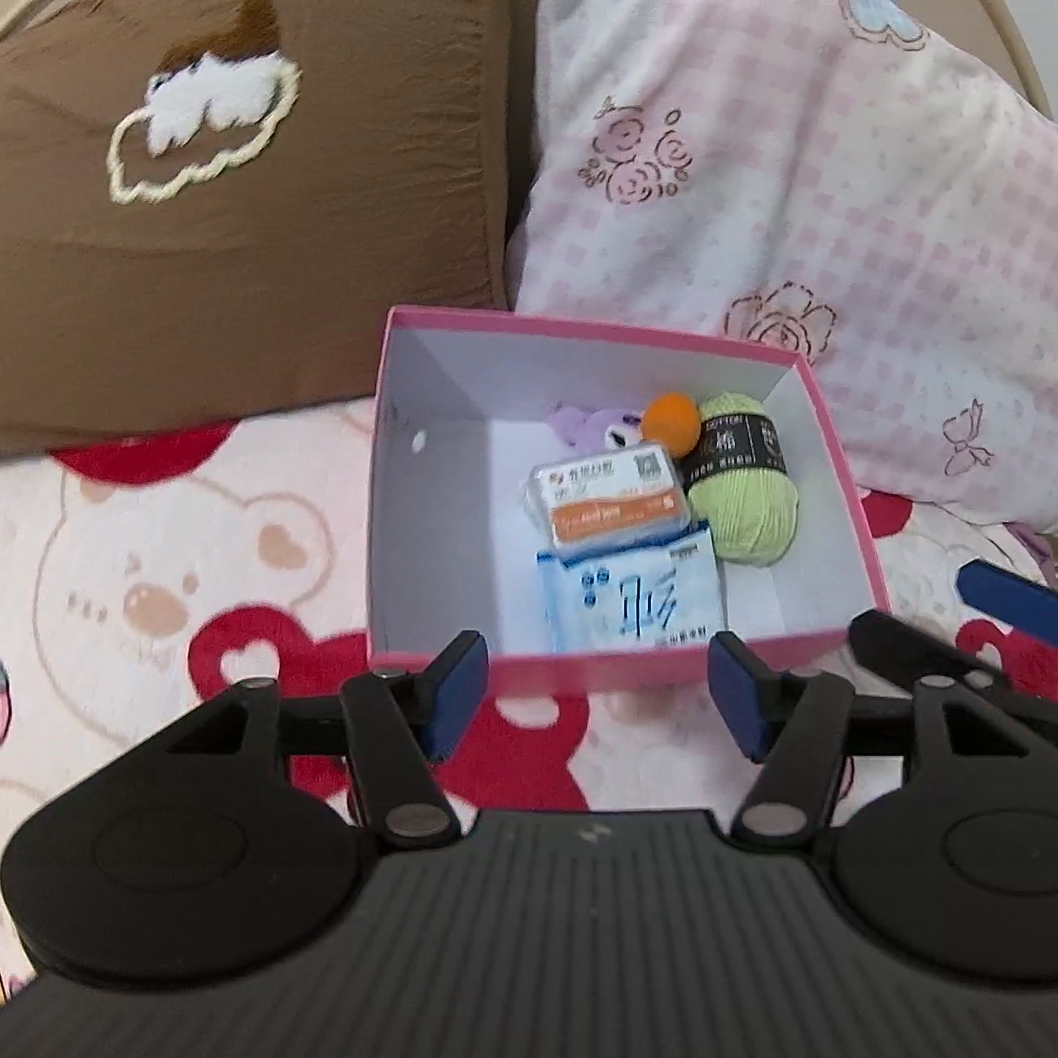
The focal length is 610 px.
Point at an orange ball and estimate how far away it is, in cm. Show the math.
Position in the image: (671, 418)
Edges: (648, 406), (698, 439)
Size in pixels = sqrt((698 - 648)^2 + (439 - 406)^2) = 60 px
True size: about 4.0 cm
Distance from the camera = focal length * true size / size in pixels = 610 * 4.0 / 60 = 40.7 cm
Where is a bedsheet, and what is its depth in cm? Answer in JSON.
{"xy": [98, 585], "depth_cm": 30.0}
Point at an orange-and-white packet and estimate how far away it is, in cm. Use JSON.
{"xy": [610, 500], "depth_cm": 36.6}
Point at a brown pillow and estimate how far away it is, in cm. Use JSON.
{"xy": [178, 244], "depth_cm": 28.8}
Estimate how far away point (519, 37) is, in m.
0.32
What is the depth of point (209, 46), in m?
0.23
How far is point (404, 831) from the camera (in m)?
0.06
